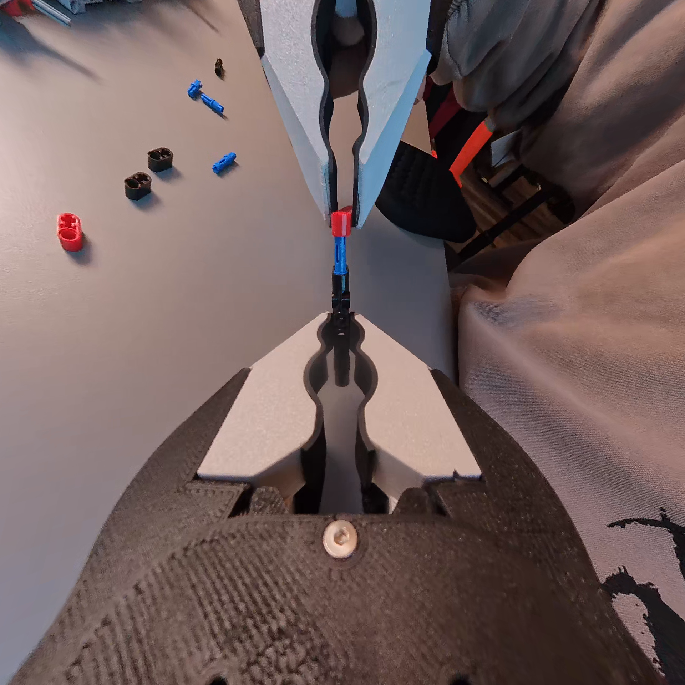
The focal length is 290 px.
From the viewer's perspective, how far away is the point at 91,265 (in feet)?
0.440

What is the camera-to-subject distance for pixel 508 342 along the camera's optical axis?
0.235 metres

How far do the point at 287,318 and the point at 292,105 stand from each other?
10.4cm

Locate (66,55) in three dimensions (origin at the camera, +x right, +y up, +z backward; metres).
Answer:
(-0.162, 0.169, -0.169)

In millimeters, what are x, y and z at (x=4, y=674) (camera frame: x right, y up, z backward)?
(-96, -94, -81)

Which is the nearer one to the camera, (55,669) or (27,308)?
(55,669)

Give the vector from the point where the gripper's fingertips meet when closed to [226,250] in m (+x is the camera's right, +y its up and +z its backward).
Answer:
(-0.071, 0.042, -0.024)

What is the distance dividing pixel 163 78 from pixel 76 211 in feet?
0.454

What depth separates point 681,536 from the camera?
147 mm

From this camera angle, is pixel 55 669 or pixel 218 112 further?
pixel 218 112

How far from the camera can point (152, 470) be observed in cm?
6.5

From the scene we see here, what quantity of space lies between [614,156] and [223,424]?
15.14 inches

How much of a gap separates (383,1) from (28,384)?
18.9 cm

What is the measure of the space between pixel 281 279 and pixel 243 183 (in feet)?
0.260

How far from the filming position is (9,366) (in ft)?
0.348

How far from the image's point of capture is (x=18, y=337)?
0.111 meters

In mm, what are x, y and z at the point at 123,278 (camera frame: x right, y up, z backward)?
(-106, 31, -139)

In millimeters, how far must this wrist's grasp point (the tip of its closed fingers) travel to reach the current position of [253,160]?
158

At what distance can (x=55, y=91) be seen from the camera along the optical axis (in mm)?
157

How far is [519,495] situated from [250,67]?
14.71 inches

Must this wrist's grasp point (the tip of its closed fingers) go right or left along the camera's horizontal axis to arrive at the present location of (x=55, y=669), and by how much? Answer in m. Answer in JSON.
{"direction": "left", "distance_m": 0.040}

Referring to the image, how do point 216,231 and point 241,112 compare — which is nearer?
point 216,231

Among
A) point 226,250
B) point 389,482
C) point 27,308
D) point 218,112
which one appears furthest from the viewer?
point 218,112

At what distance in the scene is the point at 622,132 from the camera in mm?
248

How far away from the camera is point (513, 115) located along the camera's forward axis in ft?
0.936

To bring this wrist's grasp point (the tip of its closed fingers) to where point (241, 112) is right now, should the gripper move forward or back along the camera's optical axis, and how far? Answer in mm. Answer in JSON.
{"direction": "forward", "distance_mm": 81}

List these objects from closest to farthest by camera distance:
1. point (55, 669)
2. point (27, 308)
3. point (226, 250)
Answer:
1. point (55, 669)
2. point (27, 308)
3. point (226, 250)
